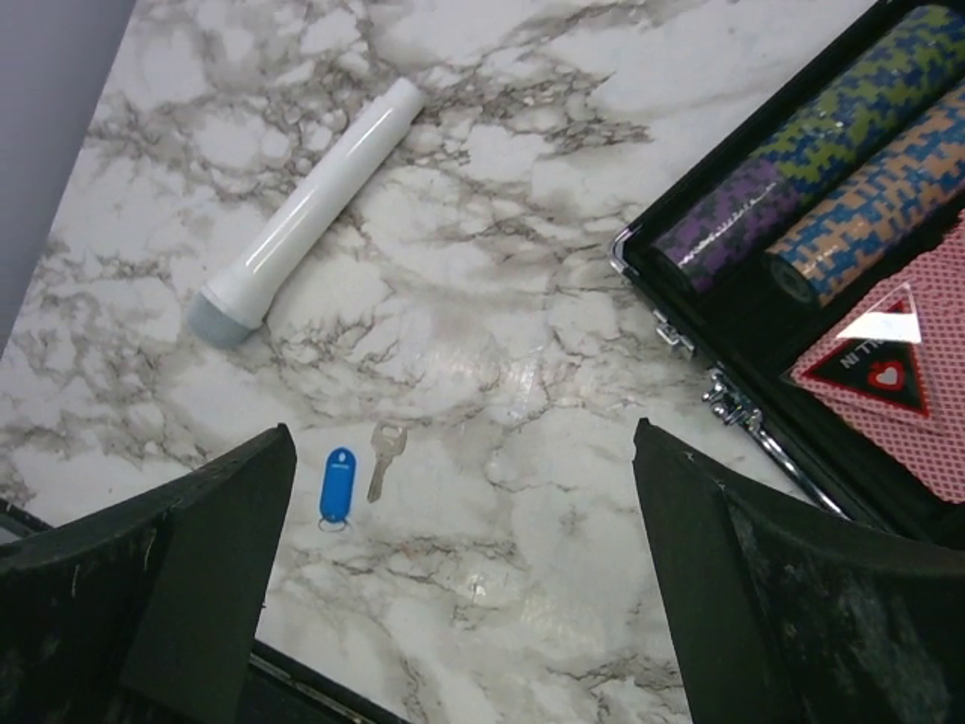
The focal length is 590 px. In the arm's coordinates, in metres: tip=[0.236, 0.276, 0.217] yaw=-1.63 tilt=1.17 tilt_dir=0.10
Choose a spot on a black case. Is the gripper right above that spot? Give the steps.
Black case: pixel (745, 325)
Where the gripper would land: (610, 489)
Offset right in the picture ≈ 0.080 m
Offset up in the picture ≈ 0.077 m
Picture right, in the arm's axes = (cos(yaw), sin(yaw)) = (cos(-1.63), sin(-1.63)) = (-0.059, -0.998)
Picture up, in the arm's axes = (-sin(yaw), cos(yaw)) = (0.998, -0.059)
Move = offset right × picture right + offset up × picture up = 0.080 × (-0.059, -0.998) + 0.077 × (0.998, -0.059) = (0.072, -0.084) m
Target = tip + move = (0.236, 0.276) + (0.072, -0.084) = (0.308, 0.192) m
Length of the move = √(0.072² + (-0.084)²) = 0.111 m
Lined up (within 0.02 m)? 0.111 ≥ 0.02, so no
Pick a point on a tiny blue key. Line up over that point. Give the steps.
Tiny blue key: pixel (340, 466)
Where the gripper would land: (610, 489)
Offset right in the picture ≈ -0.179 m
Offset up in the picture ≈ 0.020 m
Picture right, in the arm's axes = (cos(yaw), sin(yaw)) = (cos(-1.63), sin(-1.63)) = (-0.059, -0.998)
Picture up, in the arm's axes = (-sin(yaw), cos(yaw)) = (0.998, -0.059)
Move = offset right × picture right + offset up × picture up = -0.179 × (-0.059, -0.998) + 0.020 × (0.998, -0.059) = (0.031, 0.177) m
Target = tip + move = (0.236, 0.276) + (0.031, 0.177) = (0.267, 0.453) m
Length of the move = √(0.031² + 0.177²) = 0.180 m
Lined up before the move (within 0.02 m)? 0.180 ≥ 0.02, so no
